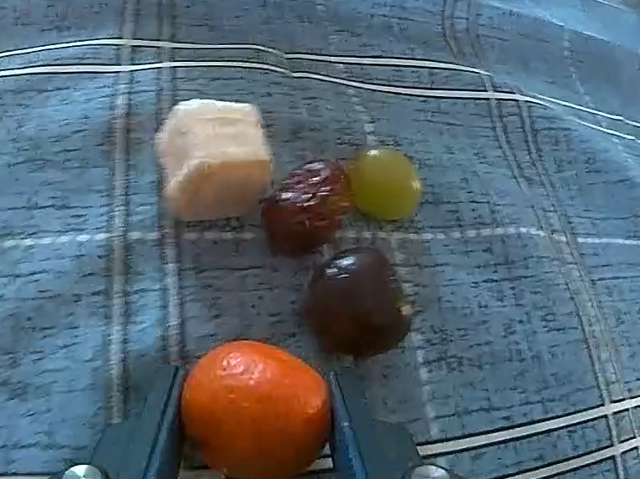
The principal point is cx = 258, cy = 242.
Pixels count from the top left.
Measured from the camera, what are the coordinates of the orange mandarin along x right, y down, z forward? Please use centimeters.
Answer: (-0.1, 3.3, 9.6)
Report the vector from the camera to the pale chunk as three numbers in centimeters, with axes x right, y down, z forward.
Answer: (-1.1, -2.4, 13.6)
